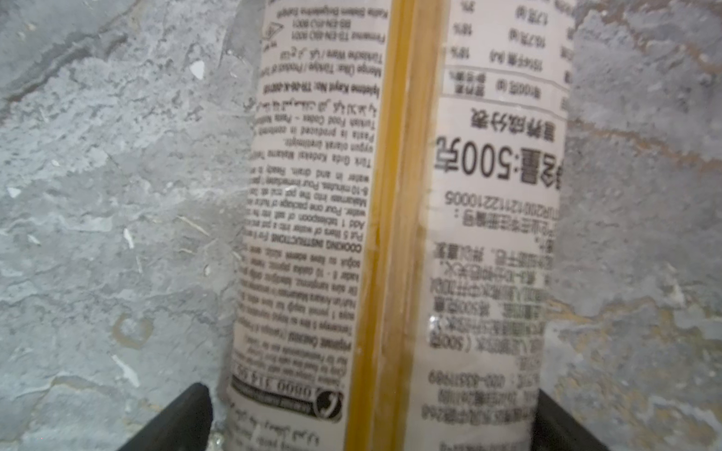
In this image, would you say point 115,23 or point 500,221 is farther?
point 115,23

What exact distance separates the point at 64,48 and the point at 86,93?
18 mm

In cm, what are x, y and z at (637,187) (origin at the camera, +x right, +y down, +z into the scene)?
(8.6, -1.1, 9.7)

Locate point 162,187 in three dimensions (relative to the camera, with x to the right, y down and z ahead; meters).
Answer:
(-0.067, -0.012, 0.104)

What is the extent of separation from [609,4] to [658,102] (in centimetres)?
3.3

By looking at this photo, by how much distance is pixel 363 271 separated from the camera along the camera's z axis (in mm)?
71

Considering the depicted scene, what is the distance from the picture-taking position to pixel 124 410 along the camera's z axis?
0.342 ft

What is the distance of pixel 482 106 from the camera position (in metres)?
0.071

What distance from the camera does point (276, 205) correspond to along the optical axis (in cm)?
7.5

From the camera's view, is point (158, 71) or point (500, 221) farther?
point (158, 71)

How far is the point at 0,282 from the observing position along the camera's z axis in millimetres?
107

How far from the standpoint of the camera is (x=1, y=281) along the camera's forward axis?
107 mm

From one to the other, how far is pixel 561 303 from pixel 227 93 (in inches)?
4.96

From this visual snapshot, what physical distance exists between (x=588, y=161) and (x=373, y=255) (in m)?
0.078

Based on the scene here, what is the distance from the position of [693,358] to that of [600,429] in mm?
35

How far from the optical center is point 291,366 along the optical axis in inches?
2.86

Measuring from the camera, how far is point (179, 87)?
10.4cm

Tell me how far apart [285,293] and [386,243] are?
0.026 metres

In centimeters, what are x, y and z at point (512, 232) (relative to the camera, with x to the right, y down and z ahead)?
(3.5, 0.2, 7.2)

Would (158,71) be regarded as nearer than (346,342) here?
No

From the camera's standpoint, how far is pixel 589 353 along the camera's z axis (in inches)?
3.82
